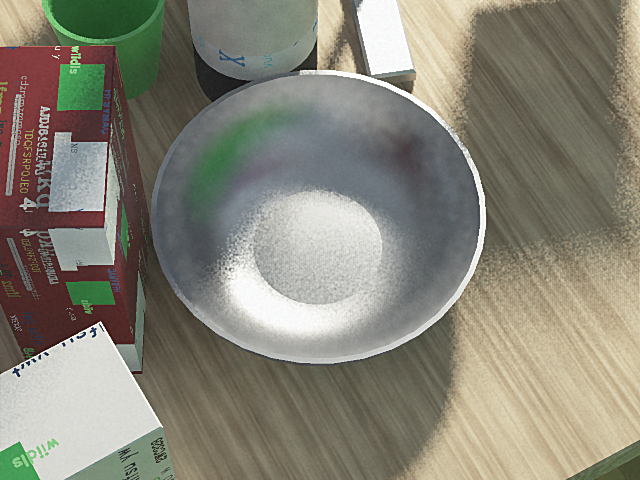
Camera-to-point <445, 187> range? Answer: 82.7 cm, roughly.
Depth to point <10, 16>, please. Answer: 91.2 cm.
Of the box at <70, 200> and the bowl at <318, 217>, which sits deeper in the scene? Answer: The bowl.
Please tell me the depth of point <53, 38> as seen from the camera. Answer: 90.4 cm from the camera.
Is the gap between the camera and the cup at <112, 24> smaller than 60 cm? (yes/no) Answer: no
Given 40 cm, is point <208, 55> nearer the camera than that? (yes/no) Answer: no
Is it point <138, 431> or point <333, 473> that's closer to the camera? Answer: point <138, 431>
